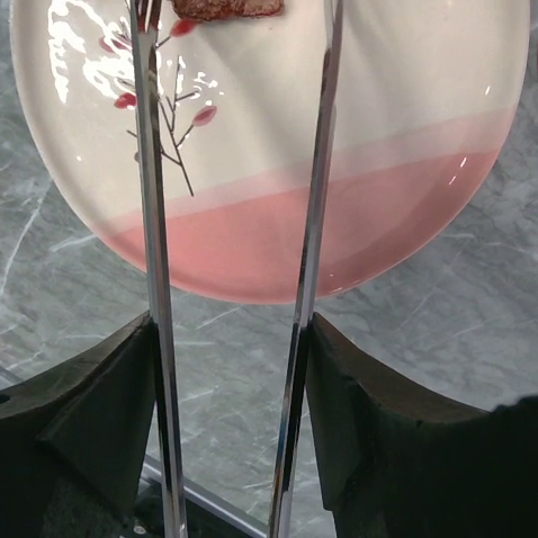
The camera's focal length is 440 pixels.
[INFO] the pink shallow dish at [432, 65] fingertip range (mm): 133
